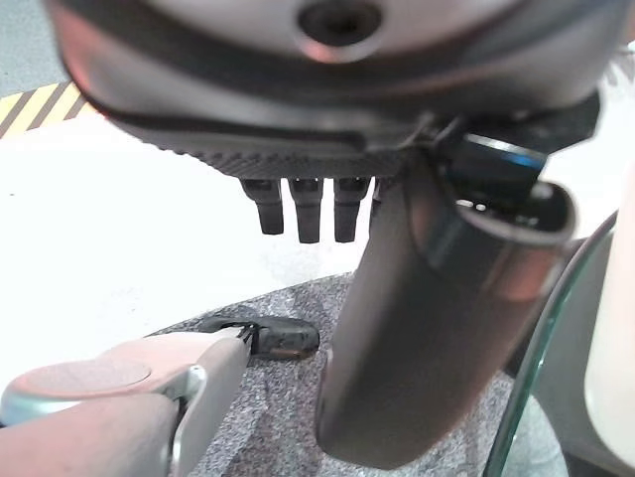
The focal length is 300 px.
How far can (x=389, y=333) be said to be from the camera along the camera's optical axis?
0.239ft

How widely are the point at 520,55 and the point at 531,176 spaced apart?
2.2cm

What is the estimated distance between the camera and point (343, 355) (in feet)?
0.295

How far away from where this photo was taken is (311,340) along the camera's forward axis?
1.629 ft

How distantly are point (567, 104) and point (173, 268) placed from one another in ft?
1.887

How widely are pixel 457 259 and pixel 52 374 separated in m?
0.203

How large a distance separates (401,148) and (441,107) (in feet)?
0.035

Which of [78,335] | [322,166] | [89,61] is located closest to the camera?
[89,61]

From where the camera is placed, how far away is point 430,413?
81 mm

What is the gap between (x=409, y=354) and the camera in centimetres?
7.2

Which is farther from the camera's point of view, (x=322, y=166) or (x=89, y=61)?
(x=322, y=166)

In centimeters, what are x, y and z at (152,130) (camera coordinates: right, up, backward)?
(-3.6, 2.4, -5.9)

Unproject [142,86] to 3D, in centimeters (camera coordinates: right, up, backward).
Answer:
(-3.3, 2.9, -5.1)

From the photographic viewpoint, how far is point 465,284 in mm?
60

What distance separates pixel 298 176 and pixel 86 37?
4.8 centimetres

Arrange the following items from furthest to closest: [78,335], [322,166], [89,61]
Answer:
[78,335], [322,166], [89,61]

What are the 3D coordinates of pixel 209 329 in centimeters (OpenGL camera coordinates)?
(-20.3, -12.9, -49.2)

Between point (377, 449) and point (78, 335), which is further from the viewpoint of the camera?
point (78, 335)

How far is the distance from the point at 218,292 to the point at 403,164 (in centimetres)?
51.6

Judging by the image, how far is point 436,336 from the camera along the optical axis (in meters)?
0.068

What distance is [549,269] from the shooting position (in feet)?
0.208

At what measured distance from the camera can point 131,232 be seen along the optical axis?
0.531 m

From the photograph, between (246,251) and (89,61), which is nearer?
(89,61)
